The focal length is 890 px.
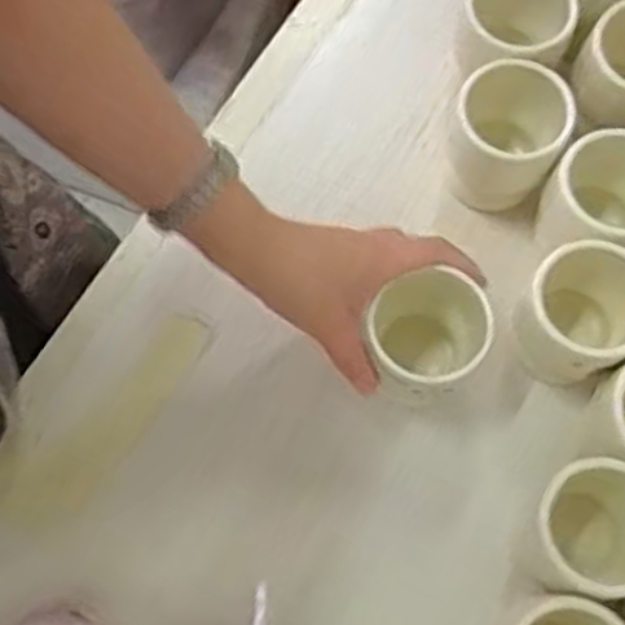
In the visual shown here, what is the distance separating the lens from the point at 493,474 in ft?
1.86

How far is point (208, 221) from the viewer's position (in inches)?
19.72

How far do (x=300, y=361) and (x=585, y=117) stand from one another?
0.25 metres

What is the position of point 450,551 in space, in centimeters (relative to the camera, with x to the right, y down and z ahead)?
(8.6, 14.9, 55.5)

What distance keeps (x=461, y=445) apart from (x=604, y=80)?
0.825 feet

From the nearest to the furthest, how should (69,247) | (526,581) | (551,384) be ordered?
(526,581), (551,384), (69,247)

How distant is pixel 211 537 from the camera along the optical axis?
574 mm

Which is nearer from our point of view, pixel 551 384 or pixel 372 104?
pixel 551 384

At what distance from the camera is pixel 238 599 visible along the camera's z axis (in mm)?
556

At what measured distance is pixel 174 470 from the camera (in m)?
0.59

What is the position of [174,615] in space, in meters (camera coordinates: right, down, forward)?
(-0.087, 0.190, 0.550)

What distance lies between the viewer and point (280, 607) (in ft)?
1.82

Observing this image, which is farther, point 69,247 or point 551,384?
point 69,247

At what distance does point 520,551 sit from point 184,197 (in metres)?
0.29

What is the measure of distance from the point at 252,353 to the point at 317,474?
0.308 ft

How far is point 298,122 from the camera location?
26.47 inches

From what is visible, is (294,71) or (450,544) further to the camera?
(294,71)

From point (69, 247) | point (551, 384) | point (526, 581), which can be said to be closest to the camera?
point (526, 581)

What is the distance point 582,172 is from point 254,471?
298 millimetres

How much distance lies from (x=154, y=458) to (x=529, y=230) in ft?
1.00

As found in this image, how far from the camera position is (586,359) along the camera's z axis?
0.53 m

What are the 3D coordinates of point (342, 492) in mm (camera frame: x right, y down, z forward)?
(19, 118, 583)

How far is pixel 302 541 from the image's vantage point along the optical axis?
572 mm
